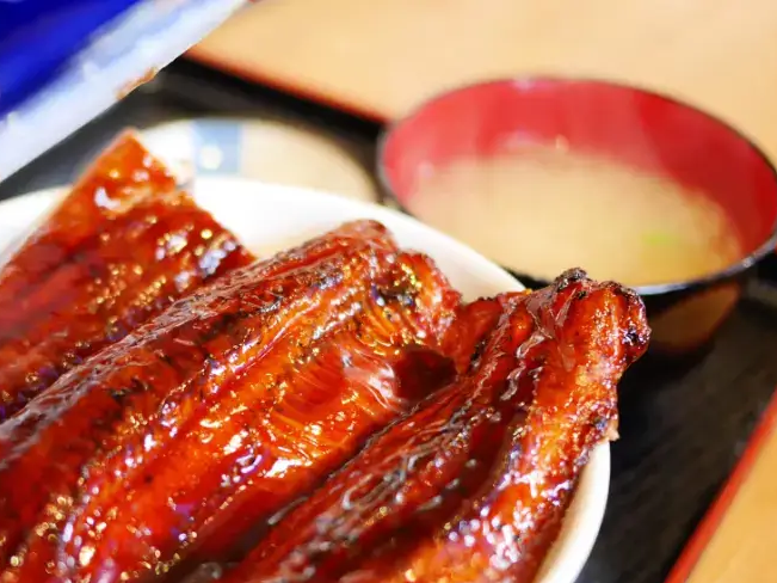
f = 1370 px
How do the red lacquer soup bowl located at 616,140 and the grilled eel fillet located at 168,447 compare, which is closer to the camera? The grilled eel fillet is closest.
